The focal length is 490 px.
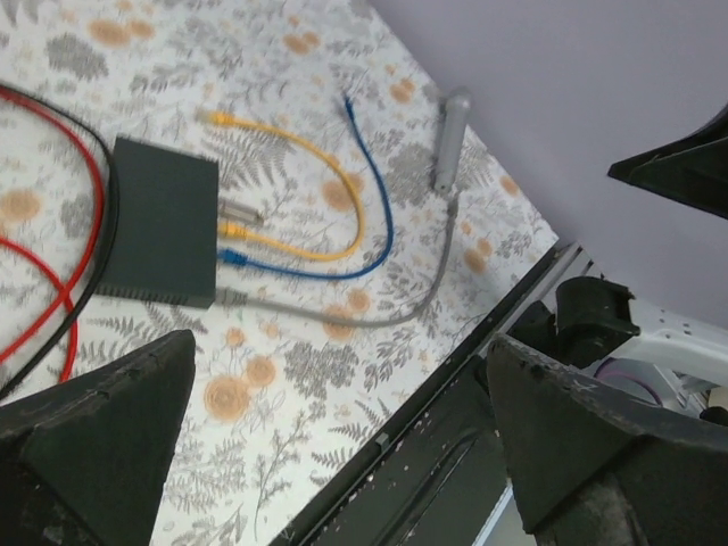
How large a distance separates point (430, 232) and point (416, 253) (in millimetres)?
51

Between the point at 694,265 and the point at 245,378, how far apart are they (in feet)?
2.354

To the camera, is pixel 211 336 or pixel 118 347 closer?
pixel 118 347

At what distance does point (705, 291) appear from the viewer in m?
0.783

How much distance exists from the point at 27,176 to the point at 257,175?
0.224m

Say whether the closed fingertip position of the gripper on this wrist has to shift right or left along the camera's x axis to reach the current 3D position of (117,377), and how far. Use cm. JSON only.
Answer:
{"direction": "left", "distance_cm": 4.3}

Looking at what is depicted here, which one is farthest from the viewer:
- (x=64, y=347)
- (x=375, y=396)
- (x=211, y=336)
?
(x=375, y=396)

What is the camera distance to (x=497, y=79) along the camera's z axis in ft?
2.703

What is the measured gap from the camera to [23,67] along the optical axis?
45.8 centimetres

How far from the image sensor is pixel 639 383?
2.512 ft

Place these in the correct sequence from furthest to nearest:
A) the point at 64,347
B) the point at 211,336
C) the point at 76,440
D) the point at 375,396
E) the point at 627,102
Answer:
the point at 627,102 → the point at 375,396 → the point at 211,336 → the point at 64,347 → the point at 76,440

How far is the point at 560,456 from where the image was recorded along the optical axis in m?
0.098

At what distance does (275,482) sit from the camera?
16.05 inches

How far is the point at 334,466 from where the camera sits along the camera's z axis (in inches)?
17.41

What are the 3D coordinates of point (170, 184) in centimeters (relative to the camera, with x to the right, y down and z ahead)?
(-18.4, -8.4, 45.7)

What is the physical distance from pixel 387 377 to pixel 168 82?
0.411m

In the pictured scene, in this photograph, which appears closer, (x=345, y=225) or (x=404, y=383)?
(x=404, y=383)

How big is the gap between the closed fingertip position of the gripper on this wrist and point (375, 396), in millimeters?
369

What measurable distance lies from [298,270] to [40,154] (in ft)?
0.865

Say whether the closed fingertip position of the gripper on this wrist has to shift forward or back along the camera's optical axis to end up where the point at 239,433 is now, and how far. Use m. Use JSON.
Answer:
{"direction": "forward", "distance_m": 0.261}

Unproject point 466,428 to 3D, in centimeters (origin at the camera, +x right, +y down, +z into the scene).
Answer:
(11.3, 17.2, 54.2)

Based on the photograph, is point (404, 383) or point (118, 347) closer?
point (118, 347)

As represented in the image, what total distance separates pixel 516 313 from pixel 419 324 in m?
0.183

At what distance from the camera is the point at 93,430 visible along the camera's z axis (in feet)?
0.283

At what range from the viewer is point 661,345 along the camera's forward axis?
0.529 m

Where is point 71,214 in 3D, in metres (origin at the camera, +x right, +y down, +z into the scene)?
(-0.258, -0.051, 0.418)

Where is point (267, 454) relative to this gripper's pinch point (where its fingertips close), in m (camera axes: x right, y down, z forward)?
(-0.074, 0.136, 0.266)
